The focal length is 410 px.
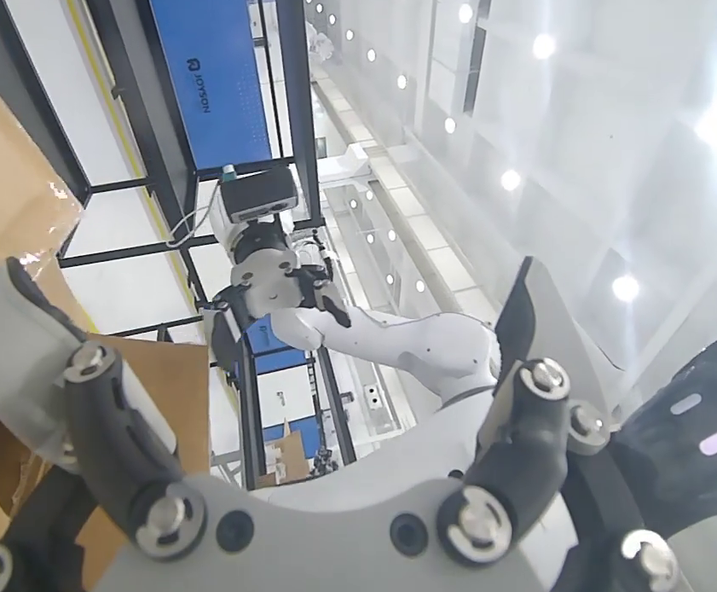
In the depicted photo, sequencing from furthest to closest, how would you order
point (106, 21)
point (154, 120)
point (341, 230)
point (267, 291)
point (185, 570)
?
point (341, 230)
point (154, 120)
point (106, 21)
point (267, 291)
point (185, 570)

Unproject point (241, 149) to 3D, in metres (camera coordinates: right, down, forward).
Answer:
(-0.935, -1.167, 3.110)

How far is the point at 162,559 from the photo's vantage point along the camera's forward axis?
0.06m

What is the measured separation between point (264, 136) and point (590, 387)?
11.006 feet

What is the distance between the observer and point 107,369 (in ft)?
0.26

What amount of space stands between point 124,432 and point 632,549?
0.09 meters

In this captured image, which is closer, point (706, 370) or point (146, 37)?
point (706, 370)

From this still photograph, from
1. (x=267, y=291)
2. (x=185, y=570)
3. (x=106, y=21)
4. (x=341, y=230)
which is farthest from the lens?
(x=341, y=230)

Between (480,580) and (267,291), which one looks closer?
(480,580)

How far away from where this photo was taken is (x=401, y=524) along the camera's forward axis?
0.07m

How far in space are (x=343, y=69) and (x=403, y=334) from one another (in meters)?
7.34

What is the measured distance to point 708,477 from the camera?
18.90 inches

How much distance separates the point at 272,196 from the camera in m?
0.35

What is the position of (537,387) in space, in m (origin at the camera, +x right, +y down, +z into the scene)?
(0.035, 0.018, 0.085)

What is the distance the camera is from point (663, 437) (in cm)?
52.3

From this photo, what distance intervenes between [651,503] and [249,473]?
1.28 metres

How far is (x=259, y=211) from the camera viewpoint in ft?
1.16

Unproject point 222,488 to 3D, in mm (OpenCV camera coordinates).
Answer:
(-21, 30, 65)

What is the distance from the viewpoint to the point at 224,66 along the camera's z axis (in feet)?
8.51

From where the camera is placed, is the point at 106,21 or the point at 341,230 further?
the point at 341,230

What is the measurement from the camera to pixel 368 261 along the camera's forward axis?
21.733ft

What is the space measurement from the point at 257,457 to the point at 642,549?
1.69 metres

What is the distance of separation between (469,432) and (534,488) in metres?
0.49
